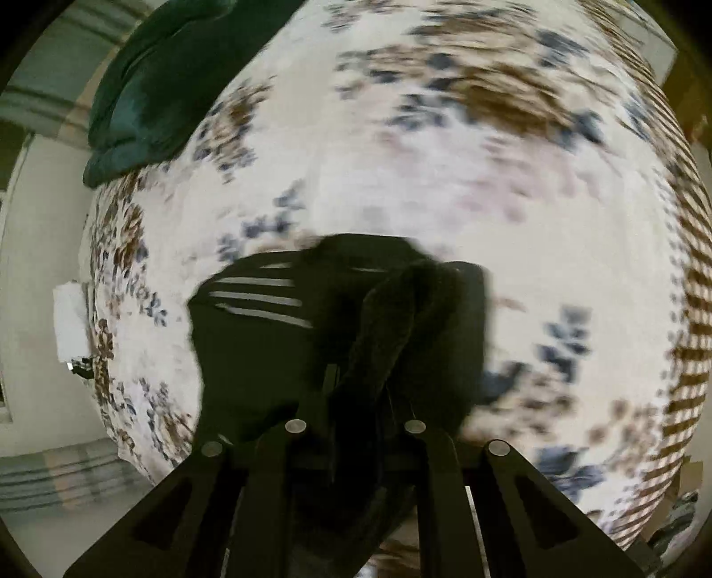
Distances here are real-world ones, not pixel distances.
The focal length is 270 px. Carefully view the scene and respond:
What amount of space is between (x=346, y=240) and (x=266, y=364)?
0.157 meters

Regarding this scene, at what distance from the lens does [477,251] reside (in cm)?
23.1

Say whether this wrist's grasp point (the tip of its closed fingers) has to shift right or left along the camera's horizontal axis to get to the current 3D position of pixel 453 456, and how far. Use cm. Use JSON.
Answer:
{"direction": "right", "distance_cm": 2.4}

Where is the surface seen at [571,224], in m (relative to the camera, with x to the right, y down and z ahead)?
(0.214, -0.076, 0.204)

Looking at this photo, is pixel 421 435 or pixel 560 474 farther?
pixel 560 474

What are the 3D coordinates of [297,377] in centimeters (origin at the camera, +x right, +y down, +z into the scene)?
(-5.9, 7.7, 26.4)

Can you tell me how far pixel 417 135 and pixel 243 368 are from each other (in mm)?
333

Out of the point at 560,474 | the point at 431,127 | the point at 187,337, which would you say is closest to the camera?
the point at 560,474

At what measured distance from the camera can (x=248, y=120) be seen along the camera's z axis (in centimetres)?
35.4

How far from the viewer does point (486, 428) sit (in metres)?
0.212

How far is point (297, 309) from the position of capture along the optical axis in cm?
28.0

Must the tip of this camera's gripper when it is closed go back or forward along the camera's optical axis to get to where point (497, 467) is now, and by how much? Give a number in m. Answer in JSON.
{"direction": "back", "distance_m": 0.076}

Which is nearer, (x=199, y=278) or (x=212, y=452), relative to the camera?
(x=212, y=452)

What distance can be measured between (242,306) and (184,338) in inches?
5.94

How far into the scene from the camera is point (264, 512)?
4.3cm

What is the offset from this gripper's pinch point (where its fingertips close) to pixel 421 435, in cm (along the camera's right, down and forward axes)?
(1.7, 0.2, -5.9)

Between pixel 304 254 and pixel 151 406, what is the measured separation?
1.506 feet

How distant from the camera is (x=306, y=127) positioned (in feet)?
1.022

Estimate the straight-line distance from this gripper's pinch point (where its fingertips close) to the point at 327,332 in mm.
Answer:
135

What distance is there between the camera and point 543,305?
20.5cm

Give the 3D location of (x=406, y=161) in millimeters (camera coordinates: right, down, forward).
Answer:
(54, -150, 266)

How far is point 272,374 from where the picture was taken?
27.6 cm

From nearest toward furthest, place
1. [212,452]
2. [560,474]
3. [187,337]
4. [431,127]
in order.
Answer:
[212,452]
[560,474]
[431,127]
[187,337]

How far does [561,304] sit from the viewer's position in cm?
19.9

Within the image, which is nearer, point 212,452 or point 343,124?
point 212,452

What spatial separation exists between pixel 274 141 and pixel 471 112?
264 mm

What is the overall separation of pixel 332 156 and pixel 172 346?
14.81 inches
